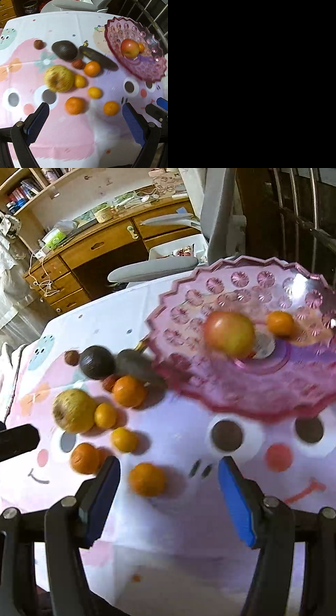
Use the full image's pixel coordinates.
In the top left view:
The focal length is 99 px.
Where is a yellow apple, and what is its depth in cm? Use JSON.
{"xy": [59, 78], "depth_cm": 21.5}
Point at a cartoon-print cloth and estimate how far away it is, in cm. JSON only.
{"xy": [59, 129], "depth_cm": 22.5}
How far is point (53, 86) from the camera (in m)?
0.217
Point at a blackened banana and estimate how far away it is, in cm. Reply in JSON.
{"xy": [98, 58], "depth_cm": 25.9}
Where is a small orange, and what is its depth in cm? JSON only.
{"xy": [141, 47], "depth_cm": 32.7}
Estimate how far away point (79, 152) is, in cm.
21.1
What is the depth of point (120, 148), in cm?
22.9
